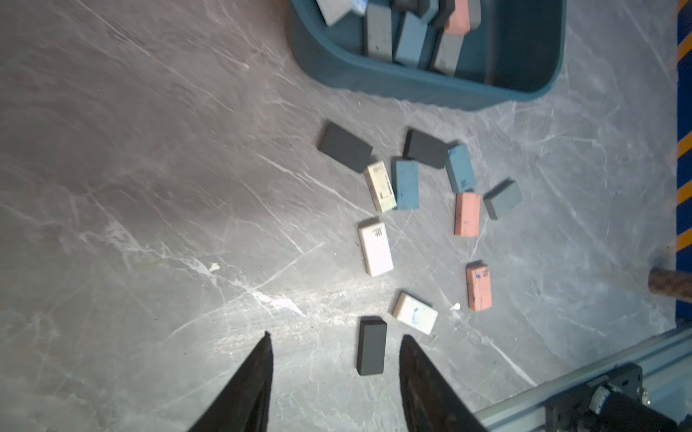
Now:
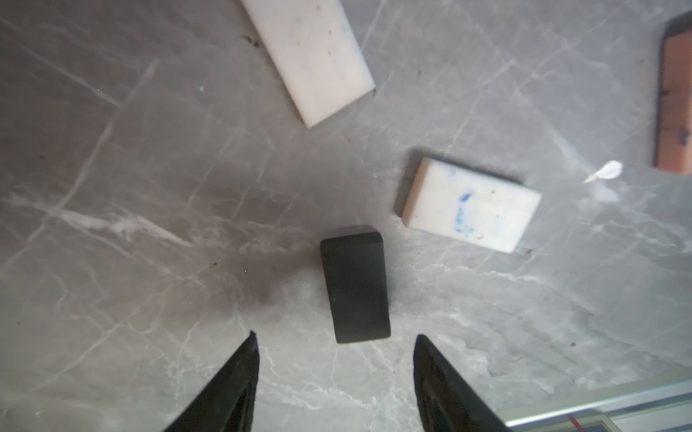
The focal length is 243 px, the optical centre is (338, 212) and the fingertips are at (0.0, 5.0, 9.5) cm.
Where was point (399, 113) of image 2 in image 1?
[396, 275]
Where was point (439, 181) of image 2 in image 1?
[408, 302]
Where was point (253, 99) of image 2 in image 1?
[351, 261]
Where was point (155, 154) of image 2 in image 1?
[308, 273]
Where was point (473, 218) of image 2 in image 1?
[417, 318]
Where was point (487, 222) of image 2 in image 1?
[421, 320]
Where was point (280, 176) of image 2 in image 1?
[351, 291]
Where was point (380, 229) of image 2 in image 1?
[384, 319]
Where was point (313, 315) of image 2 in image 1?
[347, 361]
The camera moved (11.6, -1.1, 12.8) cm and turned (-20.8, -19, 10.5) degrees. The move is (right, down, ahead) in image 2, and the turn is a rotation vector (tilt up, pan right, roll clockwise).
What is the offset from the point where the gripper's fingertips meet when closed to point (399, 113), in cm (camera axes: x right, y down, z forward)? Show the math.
In image 1: (396, 275)
Lens distortion: small
Without the rotation = (396, 275) rotated by (20.8, 19, -10.5) degrees = (494, 166)
Shift in x = 494 − 399 = 95 px
Pixels from centre = 494 − 338 = 156 px
Depth = (focal length × move right − pixels from centre × move ahead) / shift = (243 × 11.6 − 156 × 12.8) / 95 = (2818.8 − 1996.8) / 95 = 822 / 95 = 8.7 cm
Right of the camera ≈ 2.2 cm
Down from the camera ≈ -3.3 cm
Offset = (right, down, depth) − fingertips = (2.2, -3.3, 8.7) − (0.0, 5.0, 9.5) = (2.2, -8.3, -0.8) cm
Between the fingers? no
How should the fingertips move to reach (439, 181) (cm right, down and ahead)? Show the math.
In image 1: (408, 302)
Lens distortion: small
Without the rotation = (408, 302) rotated by (20.8, 19, -10.5) degrees = (511, 193)
Shift in x = 511 − 439 = 72 px
Pixels from centre = 511 − 338 = 173 px
Depth = (focal length × move right − pixels from centre × move ahead) / shift = (243 × 11.6 − 173 × 12.8) / 72 = (2818.8 − 2214.4) / 72 = 604.4 / 72 = 8.4 cm
Right of the camera = (x − centre x) × depth / focal length = (439 − 338) × 8.4 / 243 = 3.5 cm
Down from the camera = (y − centre y) × depth / focal length = (181 − 212) × 8.4 / 243 = -1.1 cm
Offset = (right, down, depth) − fingertips = (3.5, -1.1, 8.4) − (0.0, 5.0, 9.5) = (3.5, -6.1, -1.1) cm
Between the fingers? no
